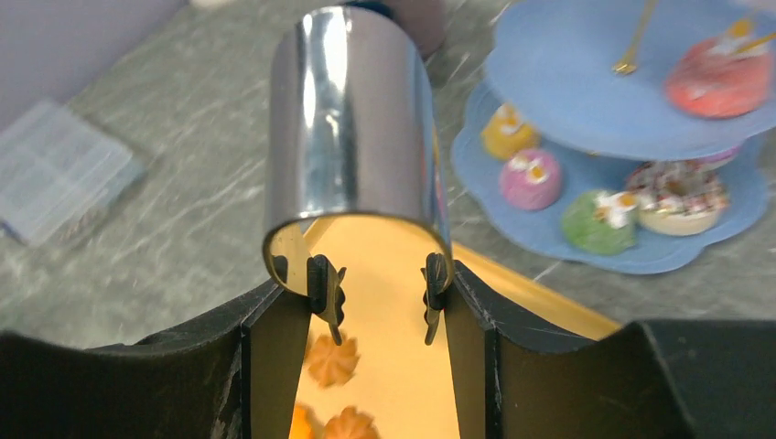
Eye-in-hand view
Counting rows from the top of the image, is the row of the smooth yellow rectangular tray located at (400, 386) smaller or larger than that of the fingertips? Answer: Larger.
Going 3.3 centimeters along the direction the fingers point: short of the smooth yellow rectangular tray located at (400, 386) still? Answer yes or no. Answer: No.
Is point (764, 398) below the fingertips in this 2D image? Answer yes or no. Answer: Yes.
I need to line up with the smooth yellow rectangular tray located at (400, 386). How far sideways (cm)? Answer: 1.0 centimeters right.
